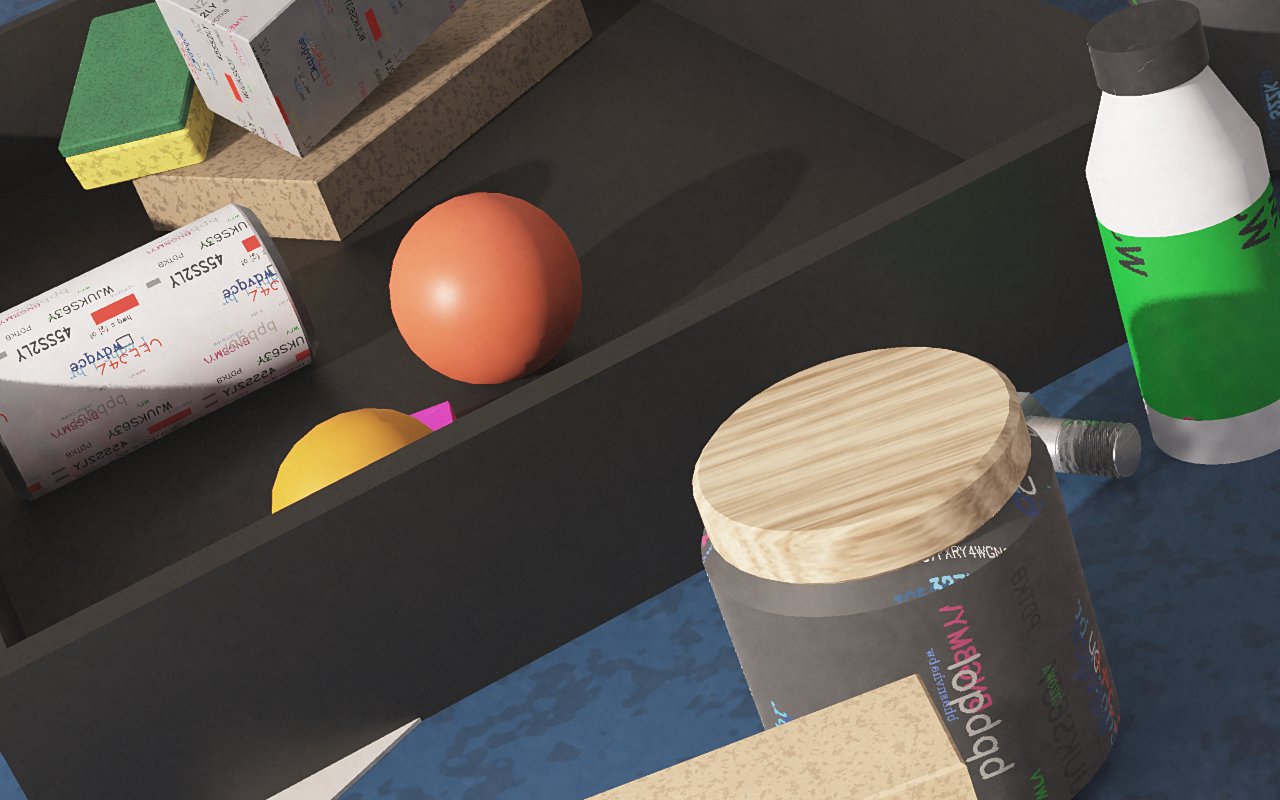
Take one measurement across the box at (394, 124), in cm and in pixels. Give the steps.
Physical span ≈ 21.4 cm
Opposite edges: (160, 230), (592, 35)
Span in the image = √((592 - 160)² + (230 - 35)²) = 474 px
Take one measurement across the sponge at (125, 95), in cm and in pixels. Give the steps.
Physical span ≈ 5.9 cm
Opposite edges: (68, 110), (193, 78)
Span in the image = √((193 - 68)² + (110 - 78)²) = 129 px
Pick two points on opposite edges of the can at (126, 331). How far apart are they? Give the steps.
Physical span ≈ 6.5 cm
Opposite edges: (95, 268), (174, 429)
Span in the image = √((174 - 95)² + (429 - 268)²) = 179 px
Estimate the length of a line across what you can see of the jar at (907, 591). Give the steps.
Physical span ≈ 8.4 cm
Opposite edges: (732, 641), (1075, 544)
Span in the image = √((1075 - 732)² + (641 - 544)²) = 356 px
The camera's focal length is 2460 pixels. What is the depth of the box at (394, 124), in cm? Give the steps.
Distance from the camera = focal length · physical span / span in the image = 2460 · 21.4 / 474 = 111.1 cm
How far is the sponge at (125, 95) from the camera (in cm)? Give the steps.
Distance from the camera = focal length · physical span / span in the image = 2460 · 5.9 / 129 = 112.5 cm
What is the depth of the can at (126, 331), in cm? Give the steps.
Distance from the camera = focal length · physical span / span in the image = 2460 · 6.5 / 179 = 89.3 cm
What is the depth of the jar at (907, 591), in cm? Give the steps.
Distance from the camera = focal length · physical span / span in the image = 2460 · 8.4 / 356 = 58.0 cm
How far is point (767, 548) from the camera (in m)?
0.552
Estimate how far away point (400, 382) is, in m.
0.891
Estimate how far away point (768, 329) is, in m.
0.710
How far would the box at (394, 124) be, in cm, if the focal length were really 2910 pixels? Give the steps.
Distance from the camera = focal length · physical span / span in the image = 2910 · 21.4 / 474 = 131.4 cm
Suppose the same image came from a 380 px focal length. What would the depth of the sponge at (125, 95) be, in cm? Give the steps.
Distance from the camera = focal length · physical span / span in the image = 380 · 5.9 / 129 = 17.4 cm
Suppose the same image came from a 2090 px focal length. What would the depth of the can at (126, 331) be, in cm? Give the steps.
Distance from the camera = focal length · physical span / span in the image = 2090 · 6.5 / 179 = 75.9 cm
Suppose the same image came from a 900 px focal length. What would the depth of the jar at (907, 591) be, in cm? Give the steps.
Distance from the camera = focal length · physical span / span in the image = 900 · 8.4 / 356 = 21.2 cm
